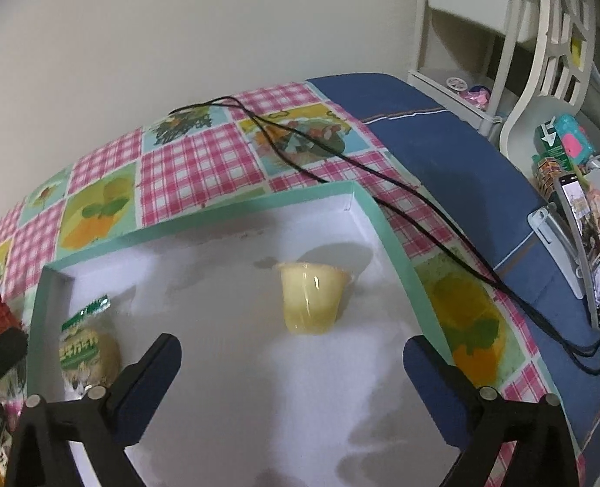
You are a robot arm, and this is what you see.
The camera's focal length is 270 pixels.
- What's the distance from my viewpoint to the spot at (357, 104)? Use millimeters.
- 329 mm
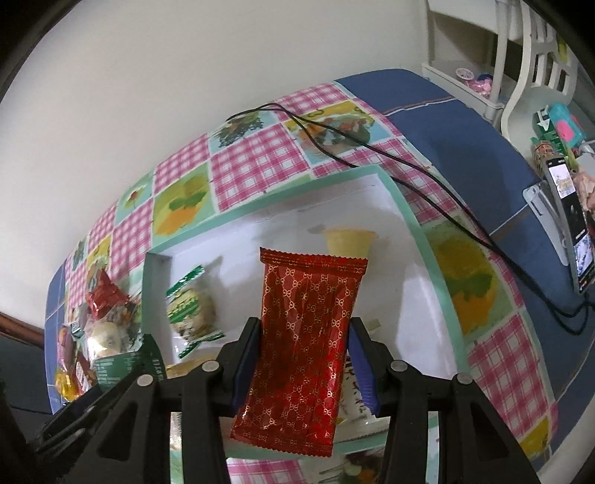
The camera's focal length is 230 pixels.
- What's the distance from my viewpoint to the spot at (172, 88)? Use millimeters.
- 264 mm
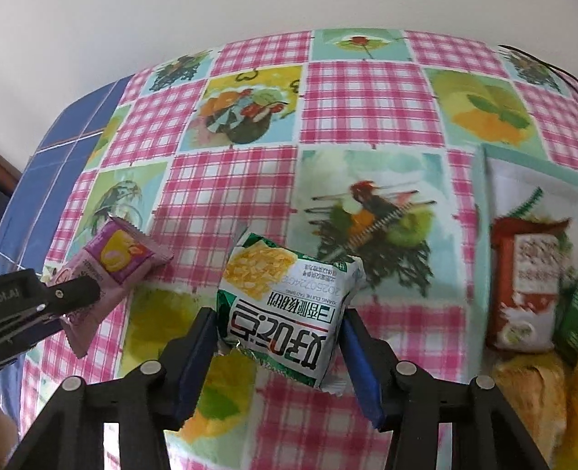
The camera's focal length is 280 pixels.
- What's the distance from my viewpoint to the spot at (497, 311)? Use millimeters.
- 117 mm
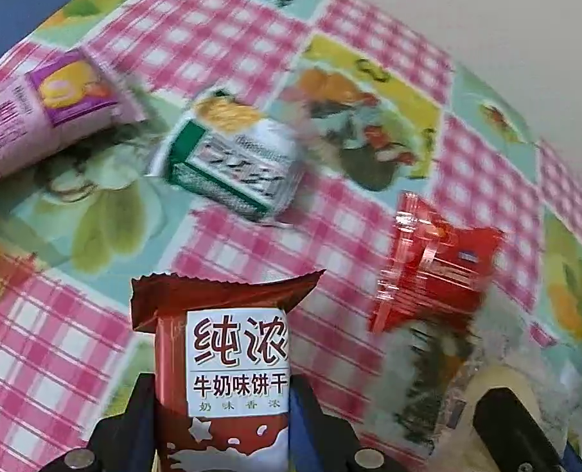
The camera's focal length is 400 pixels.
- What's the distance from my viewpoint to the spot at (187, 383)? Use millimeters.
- 96 mm
